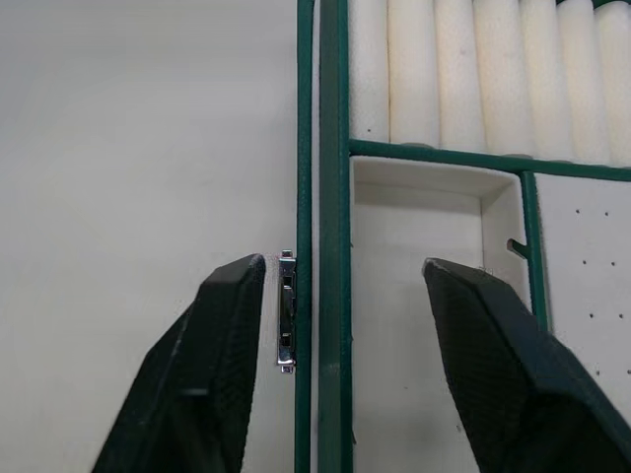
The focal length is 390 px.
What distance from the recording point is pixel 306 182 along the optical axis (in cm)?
12.0

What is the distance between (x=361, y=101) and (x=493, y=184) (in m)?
0.051

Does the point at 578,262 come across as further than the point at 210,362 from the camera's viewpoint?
Yes

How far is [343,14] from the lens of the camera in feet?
0.380

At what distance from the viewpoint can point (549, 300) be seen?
110mm

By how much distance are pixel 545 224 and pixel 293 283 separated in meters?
0.078

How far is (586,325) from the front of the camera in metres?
0.110

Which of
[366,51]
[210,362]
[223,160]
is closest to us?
[210,362]

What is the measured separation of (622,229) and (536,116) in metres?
0.044

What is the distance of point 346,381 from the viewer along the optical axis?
0.085 m

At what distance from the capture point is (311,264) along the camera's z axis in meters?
0.108

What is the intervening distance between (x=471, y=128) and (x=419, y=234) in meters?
0.039

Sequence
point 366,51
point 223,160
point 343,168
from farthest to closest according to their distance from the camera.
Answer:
point 223,160 > point 366,51 > point 343,168

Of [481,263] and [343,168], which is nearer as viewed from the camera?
[343,168]

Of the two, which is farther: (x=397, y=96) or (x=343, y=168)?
(x=397, y=96)

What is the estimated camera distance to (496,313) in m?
0.067

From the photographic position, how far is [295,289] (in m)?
0.107

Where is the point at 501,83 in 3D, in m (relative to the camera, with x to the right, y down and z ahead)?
(0.063, -0.052, 0.129)

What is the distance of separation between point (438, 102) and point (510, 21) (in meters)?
0.043

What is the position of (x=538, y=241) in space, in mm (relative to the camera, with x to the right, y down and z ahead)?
(67, 2, 113)

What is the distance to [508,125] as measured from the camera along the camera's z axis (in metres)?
0.125

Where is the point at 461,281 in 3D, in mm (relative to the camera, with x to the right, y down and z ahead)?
(30, 10, 79)

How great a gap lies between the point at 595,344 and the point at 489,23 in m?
0.111
